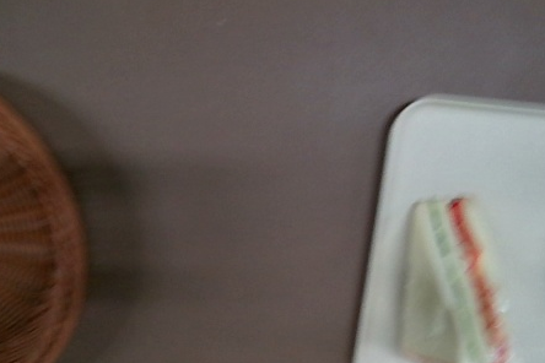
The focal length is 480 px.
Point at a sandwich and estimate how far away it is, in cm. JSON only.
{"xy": [456, 288], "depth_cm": 41.1}
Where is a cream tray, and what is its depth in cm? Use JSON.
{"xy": [533, 161], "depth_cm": 39.1}
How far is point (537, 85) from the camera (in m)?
0.380
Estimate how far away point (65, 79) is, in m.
0.387
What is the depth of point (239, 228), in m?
0.410
